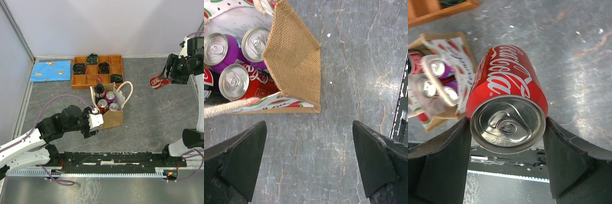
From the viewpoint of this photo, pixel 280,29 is 20.7 centimeters away.
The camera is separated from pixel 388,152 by 7.9 centimeters.
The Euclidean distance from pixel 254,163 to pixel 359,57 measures 27.0 centimeters.
